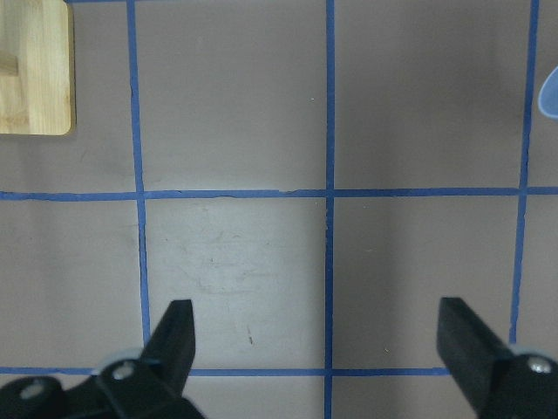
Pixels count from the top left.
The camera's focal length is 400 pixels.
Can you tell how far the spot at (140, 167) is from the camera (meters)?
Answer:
0.510 m
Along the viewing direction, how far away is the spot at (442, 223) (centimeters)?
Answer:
50.8 cm
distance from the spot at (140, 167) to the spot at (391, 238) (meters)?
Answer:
0.329 m
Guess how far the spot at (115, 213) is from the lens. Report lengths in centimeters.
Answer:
51.4 cm
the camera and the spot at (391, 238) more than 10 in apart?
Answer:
yes
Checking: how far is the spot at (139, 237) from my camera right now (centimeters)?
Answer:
51.6 cm
